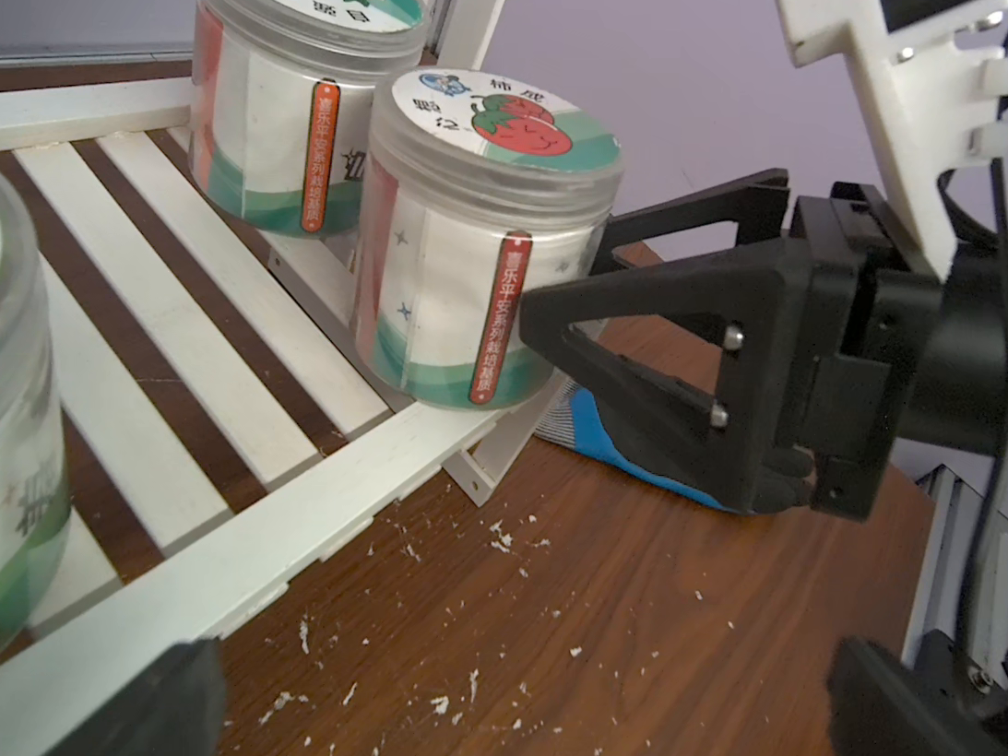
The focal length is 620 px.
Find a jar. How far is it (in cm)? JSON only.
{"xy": [494, 167], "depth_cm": 17.3}
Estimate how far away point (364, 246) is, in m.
0.21
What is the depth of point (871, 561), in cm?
47.1
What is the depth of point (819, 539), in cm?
46.4
